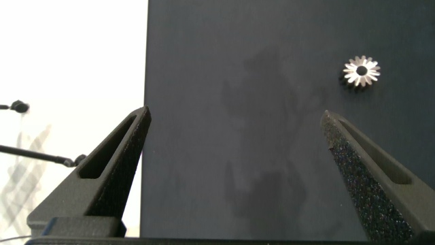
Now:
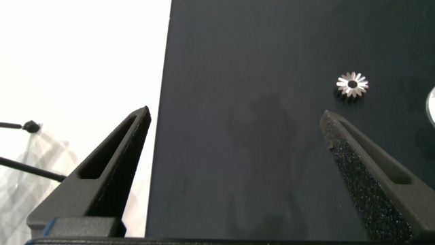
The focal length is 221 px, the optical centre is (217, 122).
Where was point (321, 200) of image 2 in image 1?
[320, 198]
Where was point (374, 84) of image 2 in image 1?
[385, 68]
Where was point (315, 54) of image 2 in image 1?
[320, 32]
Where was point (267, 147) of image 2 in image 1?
[264, 141]
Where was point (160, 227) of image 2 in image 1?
[155, 226]
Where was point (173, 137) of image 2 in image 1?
[162, 131]
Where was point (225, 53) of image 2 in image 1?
[216, 31]
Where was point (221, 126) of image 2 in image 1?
[214, 118]
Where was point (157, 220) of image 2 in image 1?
[151, 219]
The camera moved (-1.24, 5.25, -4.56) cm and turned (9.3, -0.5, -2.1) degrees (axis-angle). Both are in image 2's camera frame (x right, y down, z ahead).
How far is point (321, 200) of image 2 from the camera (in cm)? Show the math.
In image 1: (320, 198)
Lens distortion: small
Corrected for the turn = (320, 198) rotated by (-9.3, 0.5, 2.1) degrees = (326, 246)
Shift in y = 246 - 200 = 46 px
Pixels from centre = 246 - 122 = 124 px
Depth = (focal length · move down - pixels from centre · move ahead) / shift = (221 · 5.25 - 124 · (-4.56)) / 46 = (1160.25 - (-565.44)) / 46 = 1725.69 / 46 = 37.5 cm
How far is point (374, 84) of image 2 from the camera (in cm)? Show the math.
In image 1: (385, 68)
Lens distortion: small
Corrected for the turn = (385, 68) rotated by (-9.3, 0.5, 2.1) degrees = (385, 111)
Shift in y = 111 - 84 = 27 px
Pixels from centre = 111 - 122 = -11 px
Depth = (focal length · move down - pixels from centre · move ahead) / shift = (221 · 5.25 - (-11) · (-4.56)) / 27 = (1160.25 - 50.16) / 27 = 1110.09 / 27 = 41.1 cm
